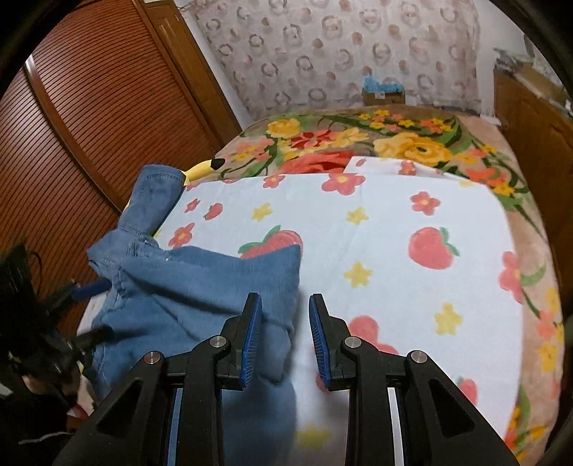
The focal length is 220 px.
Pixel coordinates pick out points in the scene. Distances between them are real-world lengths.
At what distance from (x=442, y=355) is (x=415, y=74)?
1.763m

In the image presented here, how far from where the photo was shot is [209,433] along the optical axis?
0.040 metres

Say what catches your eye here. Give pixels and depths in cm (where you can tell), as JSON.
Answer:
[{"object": "louvred wooden door", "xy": [90, 125]}, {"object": "sheet", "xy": [394, 222], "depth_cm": 18.6}, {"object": "pants", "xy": [201, 287], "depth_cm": 17.8}]

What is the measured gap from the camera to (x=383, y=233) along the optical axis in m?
0.184

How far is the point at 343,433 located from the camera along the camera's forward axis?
10.1 centimetres

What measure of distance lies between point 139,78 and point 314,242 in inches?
44.86

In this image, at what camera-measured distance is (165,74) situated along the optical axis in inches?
30.62

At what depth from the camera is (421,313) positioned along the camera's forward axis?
132 millimetres

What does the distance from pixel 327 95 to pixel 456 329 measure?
1.856 metres

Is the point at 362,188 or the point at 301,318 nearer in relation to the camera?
the point at 301,318

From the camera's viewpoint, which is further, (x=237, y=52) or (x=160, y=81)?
(x=237, y=52)

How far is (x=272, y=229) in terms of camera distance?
0.233 m

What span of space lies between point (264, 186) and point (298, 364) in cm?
21.8

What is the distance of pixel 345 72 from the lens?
1.267 meters

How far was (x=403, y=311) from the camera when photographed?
0.454 ft

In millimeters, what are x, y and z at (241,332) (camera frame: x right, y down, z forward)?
(-17, 36, 88)

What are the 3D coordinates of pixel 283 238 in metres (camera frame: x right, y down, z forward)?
(0.000, -0.006, 0.219)

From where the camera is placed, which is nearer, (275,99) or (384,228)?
(384,228)
